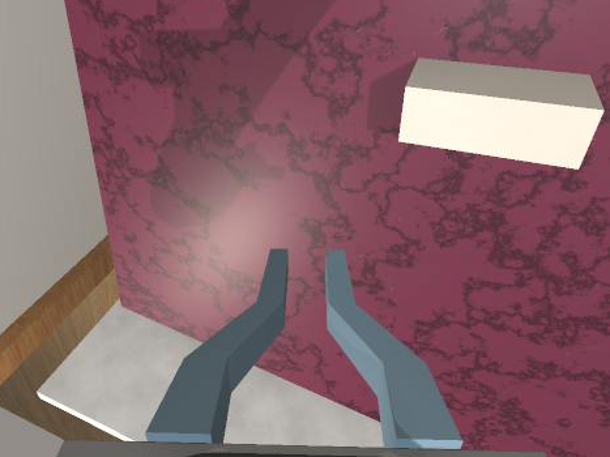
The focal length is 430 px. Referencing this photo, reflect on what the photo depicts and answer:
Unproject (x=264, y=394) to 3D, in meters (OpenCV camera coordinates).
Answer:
(-0.059, 0.242, 0.651)

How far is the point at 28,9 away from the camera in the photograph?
1.624 feet

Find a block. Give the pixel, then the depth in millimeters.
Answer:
(500, 111), 259 millimeters

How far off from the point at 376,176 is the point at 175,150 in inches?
8.43

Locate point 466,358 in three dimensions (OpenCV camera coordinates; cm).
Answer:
(18.2, 14.4, 49.7)

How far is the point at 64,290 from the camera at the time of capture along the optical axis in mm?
1471

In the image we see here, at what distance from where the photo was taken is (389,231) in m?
0.420

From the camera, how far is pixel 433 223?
39.7 cm

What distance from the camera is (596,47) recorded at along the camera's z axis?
0.877ft

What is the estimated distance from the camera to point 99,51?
0.404 meters

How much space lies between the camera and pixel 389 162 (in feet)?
1.219

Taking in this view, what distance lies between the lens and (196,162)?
0.452 metres

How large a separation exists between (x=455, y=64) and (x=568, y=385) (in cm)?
37.1
